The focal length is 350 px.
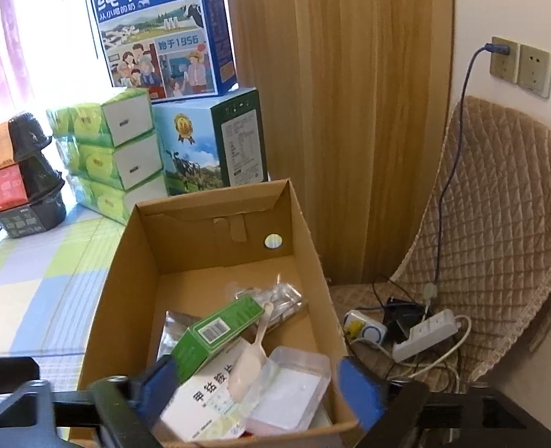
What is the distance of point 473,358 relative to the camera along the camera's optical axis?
62.1 cm

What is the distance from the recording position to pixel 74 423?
71 mm

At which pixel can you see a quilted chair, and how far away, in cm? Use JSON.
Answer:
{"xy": [498, 242], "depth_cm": 58.2}

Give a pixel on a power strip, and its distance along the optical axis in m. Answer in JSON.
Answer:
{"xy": [426, 333], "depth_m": 0.669}

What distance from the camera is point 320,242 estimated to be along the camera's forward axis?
3.154 feet

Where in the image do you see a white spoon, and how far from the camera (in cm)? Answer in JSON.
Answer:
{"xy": [252, 362], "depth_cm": 32.1}

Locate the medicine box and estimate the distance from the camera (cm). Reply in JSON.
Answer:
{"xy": [207, 405], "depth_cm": 28.5}

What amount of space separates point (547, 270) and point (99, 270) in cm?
73.9

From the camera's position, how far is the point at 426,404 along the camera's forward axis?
7.4 centimetres

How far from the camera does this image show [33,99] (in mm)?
1278

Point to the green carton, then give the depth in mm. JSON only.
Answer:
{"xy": [216, 333], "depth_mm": 314}

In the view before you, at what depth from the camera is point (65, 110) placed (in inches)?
22.56

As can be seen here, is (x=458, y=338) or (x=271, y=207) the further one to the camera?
(x=458, y=338)

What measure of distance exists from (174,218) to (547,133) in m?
0.61

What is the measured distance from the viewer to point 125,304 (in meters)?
0.37

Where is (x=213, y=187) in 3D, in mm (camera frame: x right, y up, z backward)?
(-110, 66, -640)

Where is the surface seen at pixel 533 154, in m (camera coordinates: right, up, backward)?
(0.433, 0.134, -0.485)

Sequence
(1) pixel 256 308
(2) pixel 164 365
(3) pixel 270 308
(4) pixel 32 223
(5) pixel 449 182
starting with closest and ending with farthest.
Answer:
1. (2) pixel 164 365
2. (1) pixel 256 308
3. (3) pixel 270 308
4. (4) pixel 32 223
5. (5) pixel 449 182

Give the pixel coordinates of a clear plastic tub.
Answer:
[293, 386]

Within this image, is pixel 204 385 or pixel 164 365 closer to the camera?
pixel 164 365

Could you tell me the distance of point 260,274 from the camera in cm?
51.2

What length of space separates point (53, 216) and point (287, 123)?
21.49 inches

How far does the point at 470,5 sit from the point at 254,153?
595 mm
